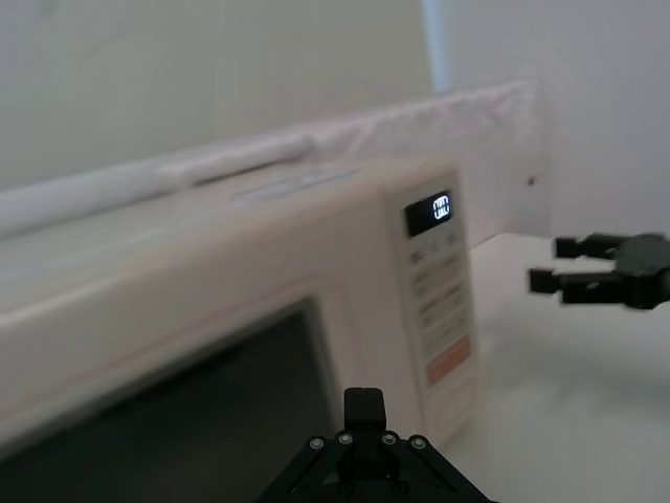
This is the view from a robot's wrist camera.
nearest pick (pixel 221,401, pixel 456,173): pixel 221,401
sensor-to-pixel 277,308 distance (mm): 245
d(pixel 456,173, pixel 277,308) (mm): 173
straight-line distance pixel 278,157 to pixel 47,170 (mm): 272
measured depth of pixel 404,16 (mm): 824
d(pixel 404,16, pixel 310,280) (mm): 766
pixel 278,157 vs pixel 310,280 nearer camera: pixel 310,280
